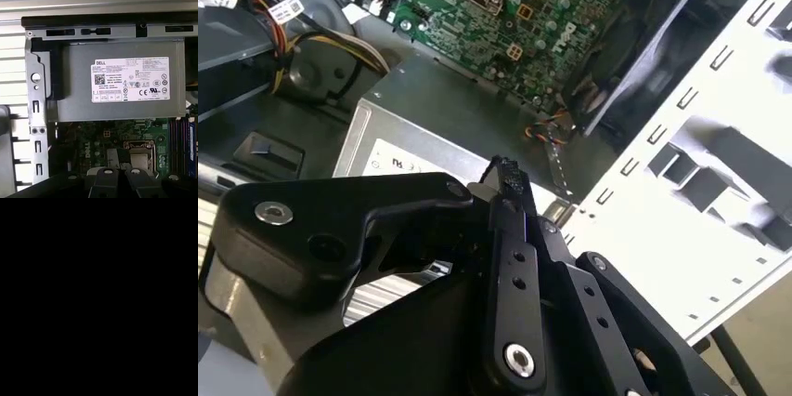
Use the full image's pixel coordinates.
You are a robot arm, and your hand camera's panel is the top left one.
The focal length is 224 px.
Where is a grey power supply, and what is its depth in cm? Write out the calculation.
Location: (116, 80)
Edges: (64, 82), (184, 77)
Span in pixels = sqrt((184 - 64)^2 + (82 - 77)^2) = 120 px
True span: about 12.1 cm
Depth = focal length * true span / span in pixels = 224 * 12.1 / 120 = 22.6 cm
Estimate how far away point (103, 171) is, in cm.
12.1
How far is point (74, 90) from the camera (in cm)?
22.2
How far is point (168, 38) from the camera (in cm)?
21.6
